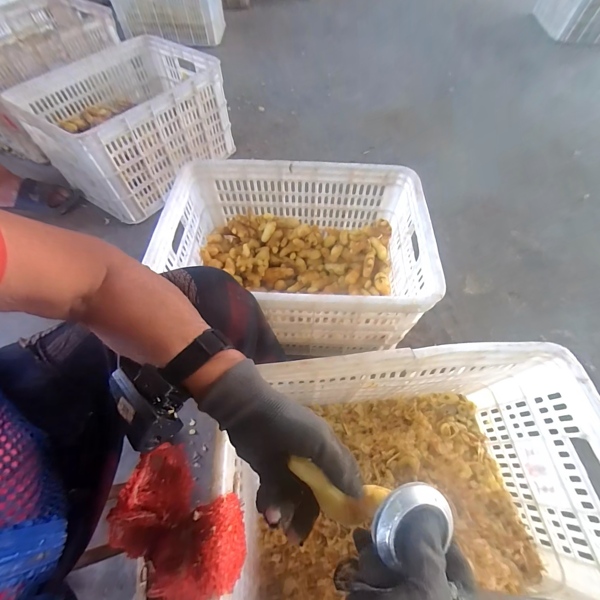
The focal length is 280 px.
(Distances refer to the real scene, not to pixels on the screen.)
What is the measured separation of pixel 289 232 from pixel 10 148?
1198 millimetres

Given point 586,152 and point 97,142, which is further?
point 586,152

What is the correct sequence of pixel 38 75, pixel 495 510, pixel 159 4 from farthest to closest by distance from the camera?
pixel 159 4
pixel 38 75
pixel 495 510

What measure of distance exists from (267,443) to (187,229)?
54.4cm

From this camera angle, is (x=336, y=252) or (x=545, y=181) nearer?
(x=336, y=252)

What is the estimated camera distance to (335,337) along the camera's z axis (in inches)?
24.34

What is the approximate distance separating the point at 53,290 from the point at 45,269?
1.6 centimetres

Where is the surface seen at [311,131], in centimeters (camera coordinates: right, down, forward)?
(4.4, -65.0, 111.4)

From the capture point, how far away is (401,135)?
1.110 m

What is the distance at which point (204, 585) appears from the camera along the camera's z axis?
0.942 ft

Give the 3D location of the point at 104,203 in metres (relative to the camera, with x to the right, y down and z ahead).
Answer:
(-0.641, -0.314, 0.954)

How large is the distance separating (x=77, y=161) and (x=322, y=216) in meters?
0.684

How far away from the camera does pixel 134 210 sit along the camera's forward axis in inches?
35.52

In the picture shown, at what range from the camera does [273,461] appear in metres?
0.234

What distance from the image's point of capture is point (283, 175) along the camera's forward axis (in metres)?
0.661

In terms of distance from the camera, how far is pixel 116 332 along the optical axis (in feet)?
0.817

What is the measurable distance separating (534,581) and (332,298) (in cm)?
56.9

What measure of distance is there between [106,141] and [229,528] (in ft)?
2.917

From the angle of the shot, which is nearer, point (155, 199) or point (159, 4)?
point (155, 199)

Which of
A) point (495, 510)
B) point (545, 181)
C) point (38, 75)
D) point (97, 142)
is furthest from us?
point (545, 181)

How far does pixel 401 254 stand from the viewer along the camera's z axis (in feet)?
2.173

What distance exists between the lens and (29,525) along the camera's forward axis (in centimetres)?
18.3

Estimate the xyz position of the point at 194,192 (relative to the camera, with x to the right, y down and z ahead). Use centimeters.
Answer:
(-24.2, -24.7, 66.5)
